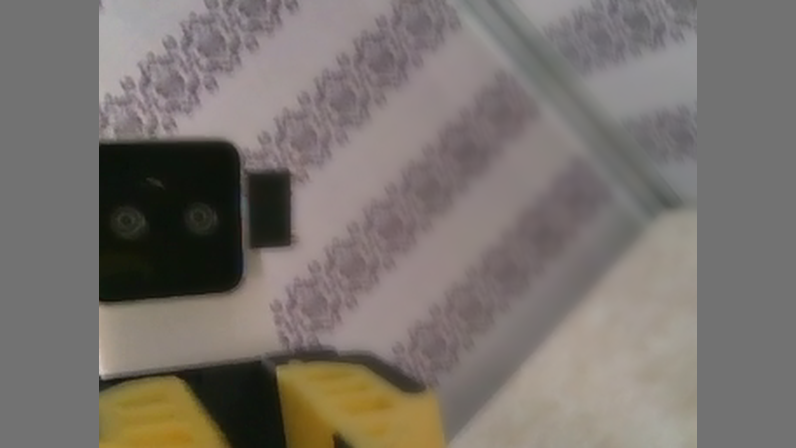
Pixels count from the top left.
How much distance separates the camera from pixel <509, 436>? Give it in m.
0.659 m
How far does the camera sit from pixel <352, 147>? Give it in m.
0.752 m
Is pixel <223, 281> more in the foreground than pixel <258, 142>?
yes
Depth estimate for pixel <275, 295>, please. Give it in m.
0.733 m
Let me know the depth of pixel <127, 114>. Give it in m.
0.690 m
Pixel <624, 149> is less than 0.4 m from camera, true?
no
